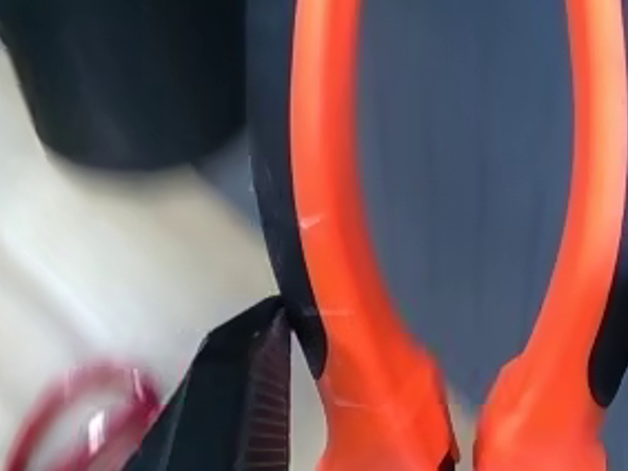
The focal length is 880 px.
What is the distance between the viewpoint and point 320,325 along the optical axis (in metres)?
0.114

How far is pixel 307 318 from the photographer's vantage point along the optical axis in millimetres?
115

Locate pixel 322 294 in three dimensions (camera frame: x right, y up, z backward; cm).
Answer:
(0.1, -0.8, -11.4)

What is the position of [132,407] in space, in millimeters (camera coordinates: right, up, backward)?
(-90, -87, -448)

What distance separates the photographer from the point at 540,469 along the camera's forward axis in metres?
0.115

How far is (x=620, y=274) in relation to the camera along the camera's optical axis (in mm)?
110

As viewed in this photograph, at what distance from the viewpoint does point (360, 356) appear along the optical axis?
0.114 meters

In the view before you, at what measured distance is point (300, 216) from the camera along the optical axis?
4.54 inches

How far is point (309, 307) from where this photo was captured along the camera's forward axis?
0.114 meters

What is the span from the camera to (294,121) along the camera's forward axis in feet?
0.387

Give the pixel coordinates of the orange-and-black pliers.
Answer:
(538,449)
